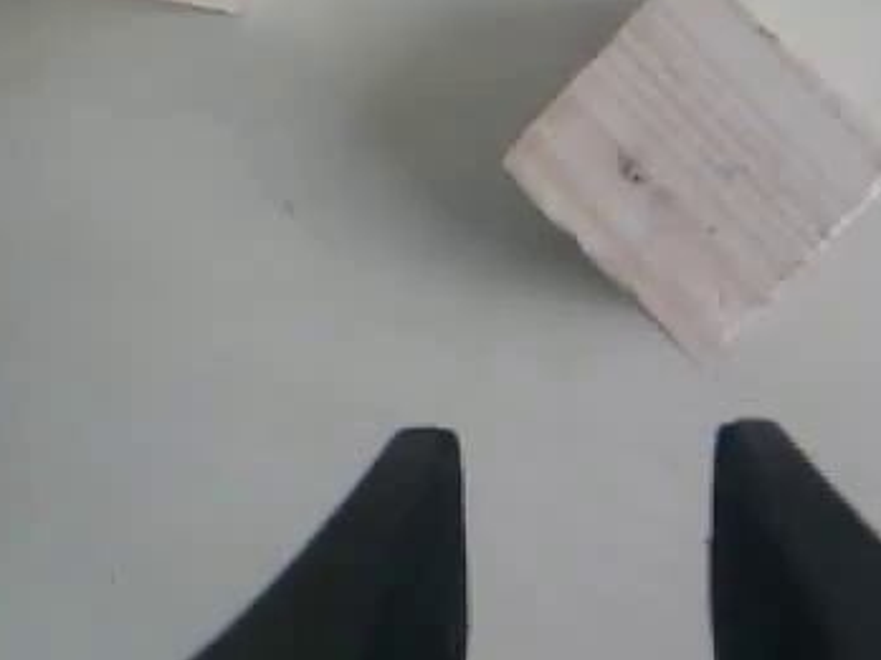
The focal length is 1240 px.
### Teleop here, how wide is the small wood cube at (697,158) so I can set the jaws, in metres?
About 0.049 m, judging by the image.

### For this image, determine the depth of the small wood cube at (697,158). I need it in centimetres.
Around 21.1 cm.

